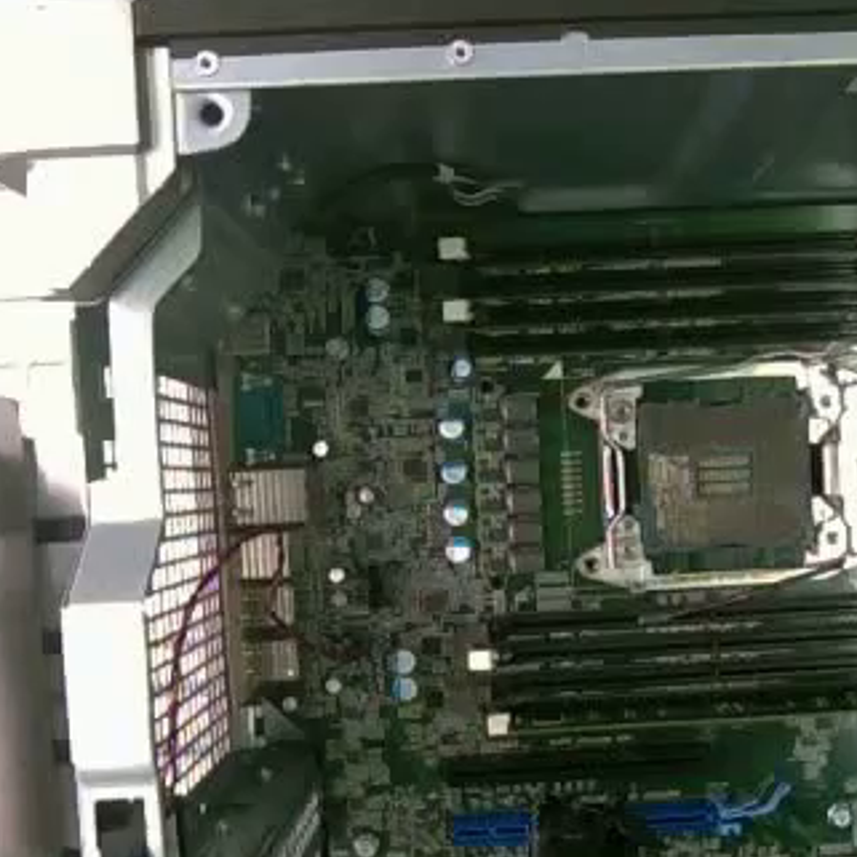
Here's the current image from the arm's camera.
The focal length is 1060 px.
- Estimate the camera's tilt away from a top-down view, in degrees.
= 6
